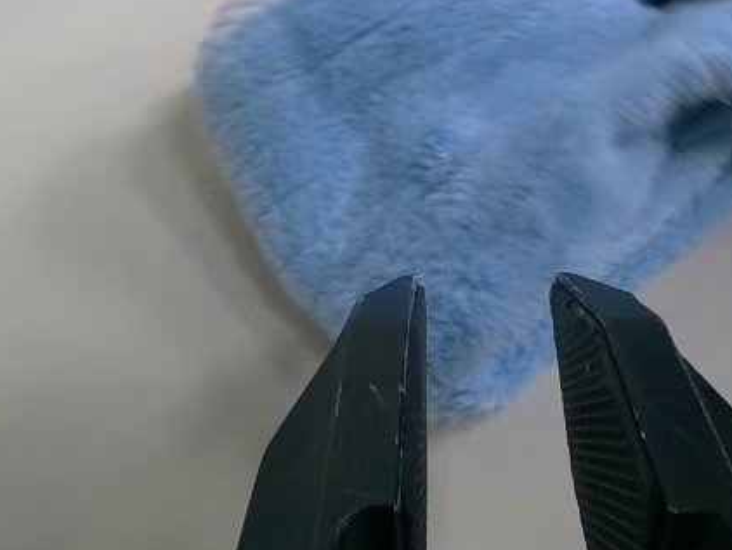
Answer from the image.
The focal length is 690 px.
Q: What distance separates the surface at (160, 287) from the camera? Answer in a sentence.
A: Relative to the camera, the surface at (160, 287) sits at a depth of 162 millimeters.
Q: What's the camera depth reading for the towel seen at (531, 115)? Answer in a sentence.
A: The z-distance from the camera to the towel seen at (531, 115) is 148 millimeters.
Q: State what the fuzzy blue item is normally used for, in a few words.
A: Wiping, cleaning or drying things
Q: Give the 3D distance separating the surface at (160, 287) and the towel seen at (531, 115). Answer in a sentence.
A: The segment joining the surface at (160, 287) and the towel seen at (531, 115) has a length of 93 millimeters.
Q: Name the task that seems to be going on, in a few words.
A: Handling a blue cloth, perhaps picking it up
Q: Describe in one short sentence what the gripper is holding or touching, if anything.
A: The gripper's jaws are open and don't appear to be holding anything.
